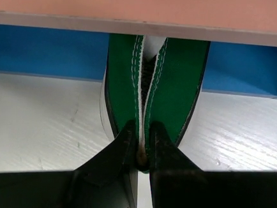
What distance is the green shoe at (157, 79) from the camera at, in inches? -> 5.3
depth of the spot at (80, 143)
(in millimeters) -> 222
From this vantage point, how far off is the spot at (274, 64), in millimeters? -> 196
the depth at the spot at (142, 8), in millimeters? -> 80
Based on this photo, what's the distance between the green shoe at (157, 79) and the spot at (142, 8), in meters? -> 0.057
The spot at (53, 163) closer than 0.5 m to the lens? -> Yes
